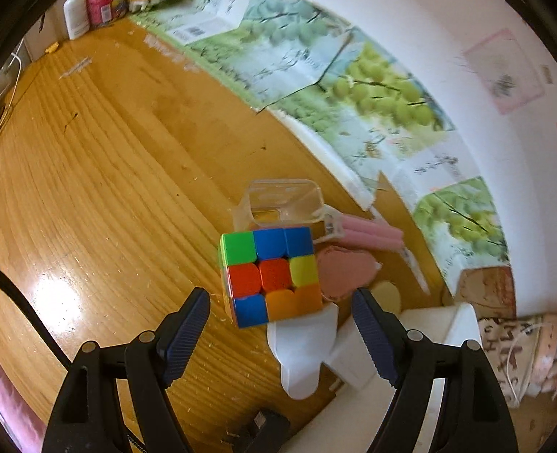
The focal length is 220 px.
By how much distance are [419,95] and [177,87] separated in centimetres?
25.8

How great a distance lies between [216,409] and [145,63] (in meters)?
0.371

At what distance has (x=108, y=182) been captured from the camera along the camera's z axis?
0.150 metres

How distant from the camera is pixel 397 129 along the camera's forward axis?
8.91 inches

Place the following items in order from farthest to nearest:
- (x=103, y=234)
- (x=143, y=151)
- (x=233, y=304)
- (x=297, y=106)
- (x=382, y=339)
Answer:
(x=297, y=106) > (x=143, y=151) > (x=103, y=234) > (x=233, y=304) > (x=382, y=339)

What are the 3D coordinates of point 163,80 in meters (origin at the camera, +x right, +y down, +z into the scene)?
(-0.126, -0.162, 0.183)

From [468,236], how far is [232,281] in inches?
12.66

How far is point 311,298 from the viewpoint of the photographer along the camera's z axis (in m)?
0.129

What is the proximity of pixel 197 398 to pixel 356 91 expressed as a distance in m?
0.361

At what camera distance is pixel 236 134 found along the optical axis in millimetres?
197

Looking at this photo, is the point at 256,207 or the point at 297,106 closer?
the point at 256,207

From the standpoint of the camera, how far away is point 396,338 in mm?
66

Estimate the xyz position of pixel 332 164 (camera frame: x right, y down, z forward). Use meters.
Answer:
(0.057, -0.065, 0.225)

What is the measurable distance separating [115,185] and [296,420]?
274mm

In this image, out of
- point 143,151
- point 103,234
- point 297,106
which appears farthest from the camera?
point 297,106

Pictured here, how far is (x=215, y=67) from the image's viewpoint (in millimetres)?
207

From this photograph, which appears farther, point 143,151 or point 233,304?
point 143,151

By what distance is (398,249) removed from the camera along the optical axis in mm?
214

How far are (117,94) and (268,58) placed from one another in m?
0.192

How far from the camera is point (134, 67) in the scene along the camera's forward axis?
0.570ft

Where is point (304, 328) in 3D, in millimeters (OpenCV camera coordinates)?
(20, 77, 157)

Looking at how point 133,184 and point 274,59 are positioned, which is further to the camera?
point 274,59

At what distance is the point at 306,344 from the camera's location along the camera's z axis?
0.511ft
